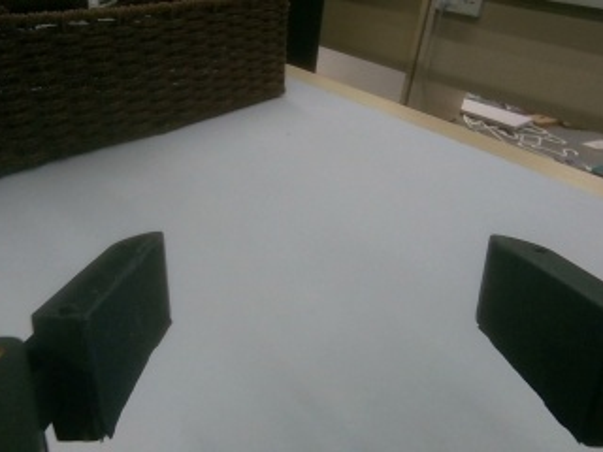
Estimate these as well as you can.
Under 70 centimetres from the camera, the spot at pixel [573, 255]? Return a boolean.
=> true
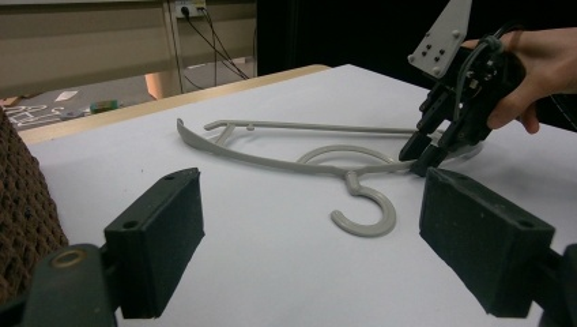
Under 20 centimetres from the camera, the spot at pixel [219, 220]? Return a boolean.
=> false
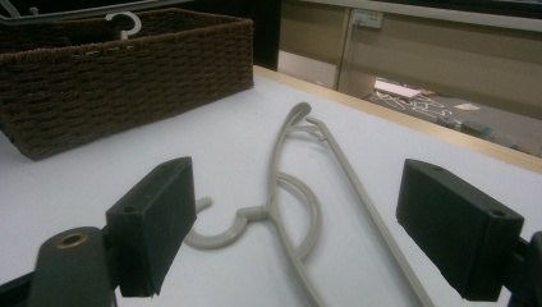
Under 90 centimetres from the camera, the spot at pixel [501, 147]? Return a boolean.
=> true
